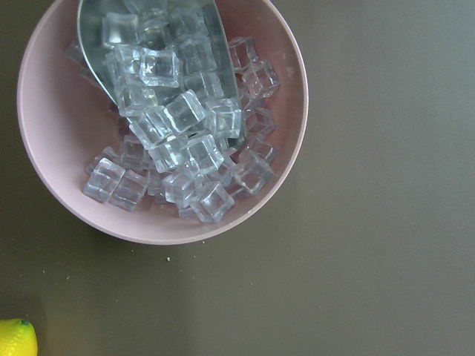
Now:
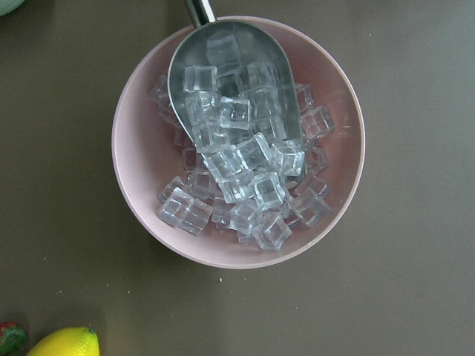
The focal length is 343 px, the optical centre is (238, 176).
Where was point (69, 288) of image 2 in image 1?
[1, 277]
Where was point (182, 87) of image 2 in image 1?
[100, 41]
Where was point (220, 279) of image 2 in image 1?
[168, 258]
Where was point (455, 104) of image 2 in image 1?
[413, 58]
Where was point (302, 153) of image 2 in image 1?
[239, 111]
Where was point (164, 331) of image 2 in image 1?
[110, 317]
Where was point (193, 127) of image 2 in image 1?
[115, 87]
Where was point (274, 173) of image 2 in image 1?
[210, 135]
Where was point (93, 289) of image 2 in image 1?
[29, 277]
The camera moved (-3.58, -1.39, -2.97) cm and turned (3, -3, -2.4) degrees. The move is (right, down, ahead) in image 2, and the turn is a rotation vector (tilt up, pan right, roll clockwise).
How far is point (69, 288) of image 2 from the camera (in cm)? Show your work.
In image 1: (1, 277)
Lens distortion: small
With the camera's turn undone = (1, 277) rotated by (-3, 3, 2.4) degrees = (19, 283)
Disparity in x = 19 - 69 = -50 px
Pixels from centre = 19 - 238 = -219 px
Depth = (focal length * move right - pixels from centre * move ahead) / disparity = (343 * (-3.58) - (-219) * (-2.97)) / (-50) = (-1227.94 - 650.43) / (-50) = -1878.37 / (-50) = 37.6 cm
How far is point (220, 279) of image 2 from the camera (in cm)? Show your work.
In image 1: (168, 258)
Lens distortion: small
With the camera's turn undone = (168, 258) rotated by (-3, 3, 2.4) degrees = (182, 274)
Disparity in x = 182 - 220 = -38 px
Pixels from centre = 182 - 238 = -56 px
Depth = (focal length * move right - pixels from centre * move ahead) / disparity = (343 * (-3.58) - (-56) * (-2.97)) / (-38) = (-1227.94 - 166.32) / (-38) = -1394.26 / (-38) = 36.7 cm
